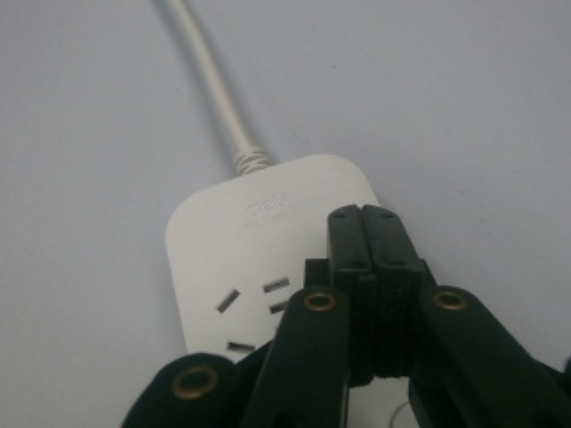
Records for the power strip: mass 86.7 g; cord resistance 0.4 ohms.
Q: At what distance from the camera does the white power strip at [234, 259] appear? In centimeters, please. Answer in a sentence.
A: The camera is 11.8cm from the white power strip at [234, 259].
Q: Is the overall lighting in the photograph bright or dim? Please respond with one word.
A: Dim
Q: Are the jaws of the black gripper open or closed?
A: The jaws of the black gripper are closed.
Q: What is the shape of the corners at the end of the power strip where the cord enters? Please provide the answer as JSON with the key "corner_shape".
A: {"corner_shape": "rounded"}
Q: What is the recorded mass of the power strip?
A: The recorded mass of the power strip is 86.7 g.
